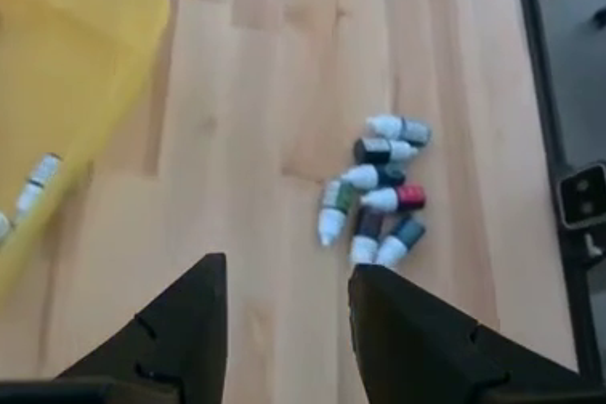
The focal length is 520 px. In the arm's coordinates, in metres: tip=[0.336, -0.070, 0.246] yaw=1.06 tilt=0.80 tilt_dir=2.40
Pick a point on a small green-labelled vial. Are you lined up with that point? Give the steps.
Small green-labelled vial: at (342, 193)
Where the gripper would land if lowered straight down: (179, 374)
Offset right in the picture ≈ 0.104 m
Offset up in the picture ≈ 0.120 m
Picture right, in the arm's axes = (cos(yaw), sin(yaw)) = (cos(1.06), sin(1.06)) = (0.489, 0.872)
Picture up, in the arm's axes = (-sin(yaw), cos(yaw)) = (-0.872, 0.489)
Move = offset right · picture right + offset up · picture up = 0.104 · (0.489, 0.872) + 0.120 · (-0.872, 0.489) = (-0.054, 0.149) m
New position = tip + move = (0.336, -0.070) + (-0.054, 0.149) = (0.282, 0.079) m
Length of the move = √((-0.054)² + 0.149²) = 0.158 m
Lined up (within 0.02 m)? 0.158 ≥ 0.02, so no
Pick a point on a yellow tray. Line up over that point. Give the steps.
Yellow tray: at (56, 48)
Where the gripper would land if lowered straight down: (179, 374)
Offset right in the picture ≈ -0.103 m
Offset up in the picture ≈ 0.219 m
Picture right, in the arm's axes = (cos(yaw), sin(yaw)) = (cos(1.06), sin(1.06)) = (0.489, 0.872)
Picture up, in the arm's axes = (-sin(yaw), cos(yaw)) = (-0.872, 0.489)
Move = offset right · picture right + offset up · picture up = -0.103 · (0.489, 0.872) + 0.219 · (-0.872, 0.489) = (-0.241, 0.017) m
New position = tip + move = (0.336, -0.070) + (-0.241, 0.017) = (0.095, -0.053) m
Length of the move = √((-0.241)² + 0.017²) = 0.242 m
Lined up before the move (within 0.02 m)? 0.242 ≥ 0.02, so no
